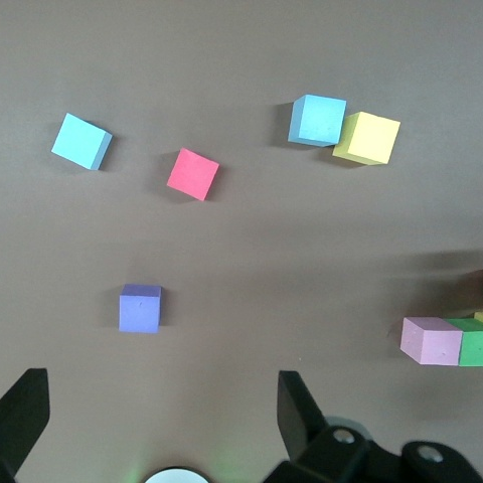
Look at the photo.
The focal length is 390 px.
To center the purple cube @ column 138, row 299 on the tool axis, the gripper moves 65 mm to the left and 58 mm down.
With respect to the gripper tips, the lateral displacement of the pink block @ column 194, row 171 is 20 mm to the right.
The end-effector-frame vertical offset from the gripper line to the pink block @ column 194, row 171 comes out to 134 mm up.
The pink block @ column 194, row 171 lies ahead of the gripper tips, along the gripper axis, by 412 mm.
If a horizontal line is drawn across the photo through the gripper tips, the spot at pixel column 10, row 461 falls below it.
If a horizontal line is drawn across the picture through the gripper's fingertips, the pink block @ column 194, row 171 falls above it.
